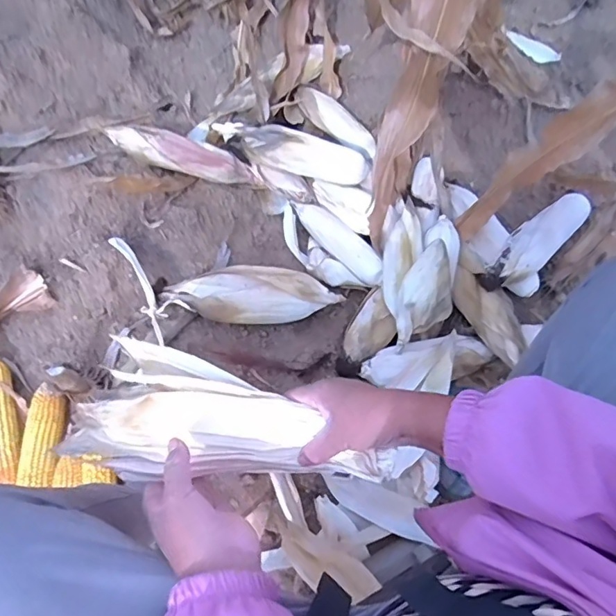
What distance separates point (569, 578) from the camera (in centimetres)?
30.0

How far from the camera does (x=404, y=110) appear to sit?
0.864m

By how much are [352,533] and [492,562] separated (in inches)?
15.50

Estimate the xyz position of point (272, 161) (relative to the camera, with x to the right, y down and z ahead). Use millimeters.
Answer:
(-67, -281, 974)

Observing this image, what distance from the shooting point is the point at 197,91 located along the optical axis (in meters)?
1.195

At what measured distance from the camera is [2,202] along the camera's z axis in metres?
0.991

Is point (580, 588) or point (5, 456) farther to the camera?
point (5, 456)

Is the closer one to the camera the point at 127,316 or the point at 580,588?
the point at 580,588

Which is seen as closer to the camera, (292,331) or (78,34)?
(292,331)

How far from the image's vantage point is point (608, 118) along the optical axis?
0.643m

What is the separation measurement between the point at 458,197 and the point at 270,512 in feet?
2.154

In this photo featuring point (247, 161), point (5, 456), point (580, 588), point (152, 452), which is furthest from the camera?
point (247, 161)

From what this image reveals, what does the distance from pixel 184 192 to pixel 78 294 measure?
0.287 meters

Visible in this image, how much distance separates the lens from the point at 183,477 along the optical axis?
1.314ft

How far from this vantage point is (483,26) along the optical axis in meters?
0.921

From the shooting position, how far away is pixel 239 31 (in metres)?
1.188

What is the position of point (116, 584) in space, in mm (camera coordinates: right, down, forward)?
(-135, 195, 359)

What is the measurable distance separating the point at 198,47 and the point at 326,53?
36.5 cm

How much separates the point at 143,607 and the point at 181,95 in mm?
1069

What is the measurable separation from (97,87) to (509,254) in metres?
0.922

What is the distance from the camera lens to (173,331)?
0.826 metres

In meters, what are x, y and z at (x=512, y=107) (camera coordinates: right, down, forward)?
(0.419, -0.409, 1.037)

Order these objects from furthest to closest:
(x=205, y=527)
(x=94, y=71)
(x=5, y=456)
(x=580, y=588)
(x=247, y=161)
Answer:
1. (x=94, y=71)
2. (x=247, y=161)
3. (x=5, y=456)
4. (x=205, y=527)
5. (x=580, y=588)
